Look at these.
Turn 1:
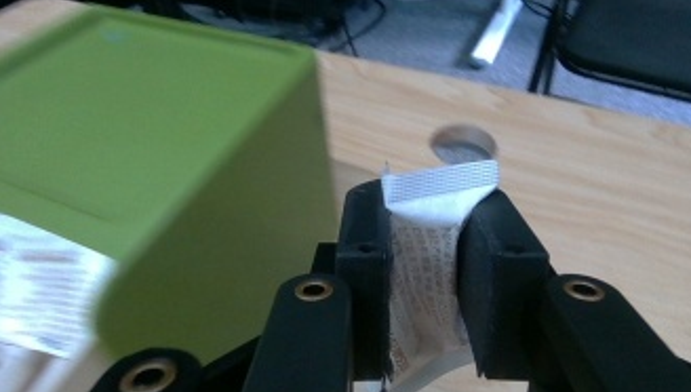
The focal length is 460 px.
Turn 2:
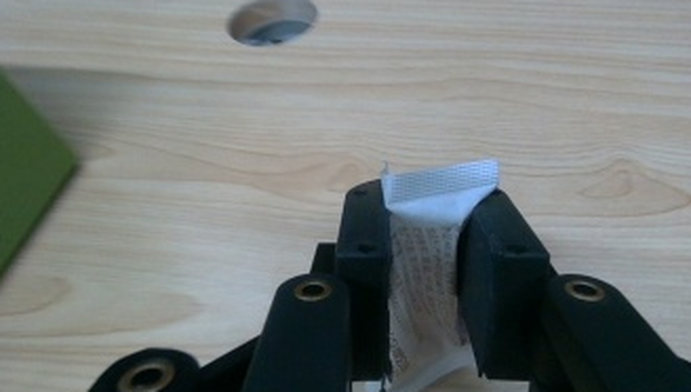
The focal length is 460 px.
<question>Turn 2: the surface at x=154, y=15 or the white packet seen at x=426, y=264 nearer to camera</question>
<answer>The white packet seen at x=426, y=264.</answer>
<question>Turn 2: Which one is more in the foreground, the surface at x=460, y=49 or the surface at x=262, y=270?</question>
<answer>The surface at x=262, y=270.</answer>
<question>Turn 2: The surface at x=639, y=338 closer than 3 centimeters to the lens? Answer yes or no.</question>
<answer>No.</answer>
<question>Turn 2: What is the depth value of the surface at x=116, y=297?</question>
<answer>Approximately 16.0 centimeters.</answer>
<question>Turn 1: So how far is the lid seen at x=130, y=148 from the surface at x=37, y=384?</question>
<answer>Approximately 8.8 centimeters.</answer>
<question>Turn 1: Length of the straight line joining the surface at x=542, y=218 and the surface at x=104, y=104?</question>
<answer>Approximately 25.0 centimeters.</answer>
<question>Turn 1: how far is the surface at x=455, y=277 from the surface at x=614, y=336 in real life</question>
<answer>Approximately 3.7 centimeters.</answer>
